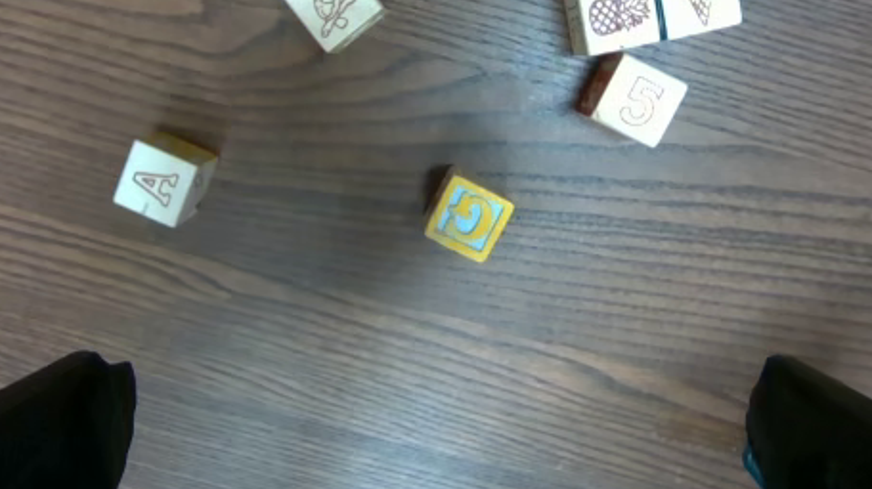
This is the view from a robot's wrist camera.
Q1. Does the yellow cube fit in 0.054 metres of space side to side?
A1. Yes

